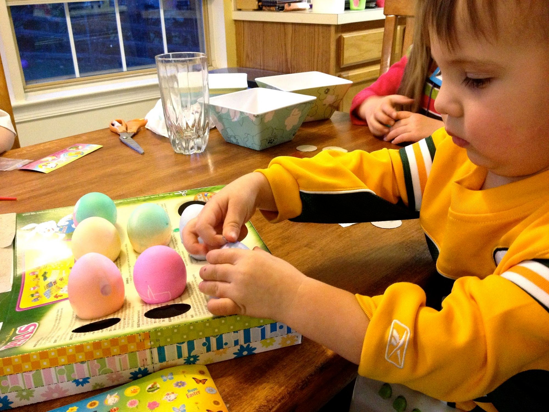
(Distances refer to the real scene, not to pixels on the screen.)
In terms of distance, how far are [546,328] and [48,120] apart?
218 cm

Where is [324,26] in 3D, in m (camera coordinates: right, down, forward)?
(0.24, -0.84, 2.09)

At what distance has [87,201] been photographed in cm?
59

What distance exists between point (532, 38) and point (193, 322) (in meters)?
0.39

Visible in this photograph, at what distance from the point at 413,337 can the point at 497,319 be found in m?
0.07

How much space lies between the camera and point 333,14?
2.04 meters

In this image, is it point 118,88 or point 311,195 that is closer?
point 311,195

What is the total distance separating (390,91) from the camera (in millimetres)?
1269

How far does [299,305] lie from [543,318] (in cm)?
21

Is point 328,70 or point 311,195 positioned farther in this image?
point 328,70

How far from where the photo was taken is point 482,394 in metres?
0.41

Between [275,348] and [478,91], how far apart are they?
0.32 metres

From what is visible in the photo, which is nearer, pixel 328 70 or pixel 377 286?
pixel 377 286

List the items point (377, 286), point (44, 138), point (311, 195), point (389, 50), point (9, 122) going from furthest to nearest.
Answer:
point (44, 138)
point (389, 50)
point (9, 122)
point (311, 195)
point (377, 286)

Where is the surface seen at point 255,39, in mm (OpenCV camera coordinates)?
(-99, -892, 2385)

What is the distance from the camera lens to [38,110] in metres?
2.03

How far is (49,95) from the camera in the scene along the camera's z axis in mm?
2076

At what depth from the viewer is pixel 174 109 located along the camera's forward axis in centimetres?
94

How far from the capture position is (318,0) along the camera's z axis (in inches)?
84.9

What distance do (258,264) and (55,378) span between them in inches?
8.3

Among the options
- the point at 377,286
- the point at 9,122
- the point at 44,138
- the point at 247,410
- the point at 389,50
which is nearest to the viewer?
the point at 247,410

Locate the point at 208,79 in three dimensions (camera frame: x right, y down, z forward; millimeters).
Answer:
(-166, -320, 1127)

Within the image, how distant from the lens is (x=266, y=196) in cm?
65
